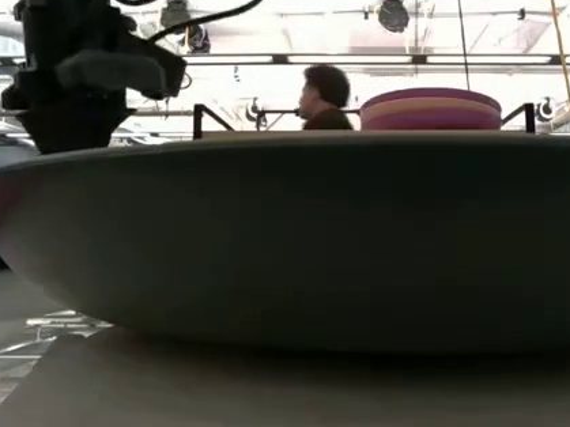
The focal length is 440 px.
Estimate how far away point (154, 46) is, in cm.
35.3
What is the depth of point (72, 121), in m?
0.313
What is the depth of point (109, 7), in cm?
32.8
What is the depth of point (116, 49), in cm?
27.0
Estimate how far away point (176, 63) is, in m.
0.366
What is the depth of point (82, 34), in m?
0.311
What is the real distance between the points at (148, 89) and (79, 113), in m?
0.068
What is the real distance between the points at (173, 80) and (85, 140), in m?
0.084
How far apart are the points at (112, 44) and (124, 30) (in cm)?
1.4
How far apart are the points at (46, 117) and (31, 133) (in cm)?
5.3
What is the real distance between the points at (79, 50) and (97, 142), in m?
0.089
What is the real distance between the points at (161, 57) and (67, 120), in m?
0.088
